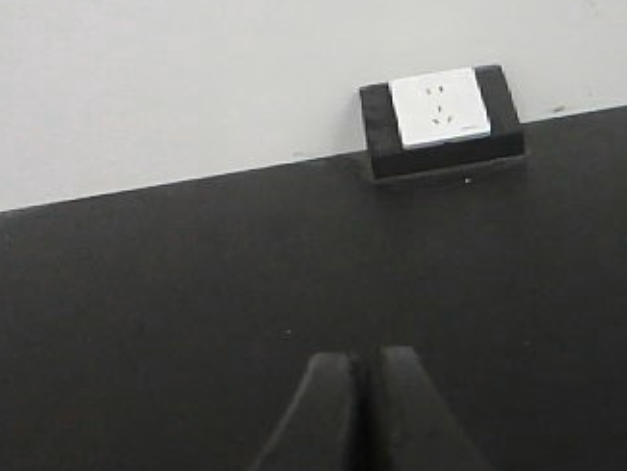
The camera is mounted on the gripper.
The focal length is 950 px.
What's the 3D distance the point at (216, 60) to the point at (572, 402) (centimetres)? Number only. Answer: 53
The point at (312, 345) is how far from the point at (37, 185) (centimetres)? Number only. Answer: 44
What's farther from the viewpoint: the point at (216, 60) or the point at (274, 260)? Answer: point at (216, 60)
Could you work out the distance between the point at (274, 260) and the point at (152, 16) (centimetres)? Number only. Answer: 29
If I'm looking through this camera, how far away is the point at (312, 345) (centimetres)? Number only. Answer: 64
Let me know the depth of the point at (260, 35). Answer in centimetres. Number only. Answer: 91
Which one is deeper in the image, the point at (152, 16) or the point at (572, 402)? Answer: point at (152, 16)
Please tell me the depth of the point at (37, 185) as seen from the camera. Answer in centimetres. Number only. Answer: 96
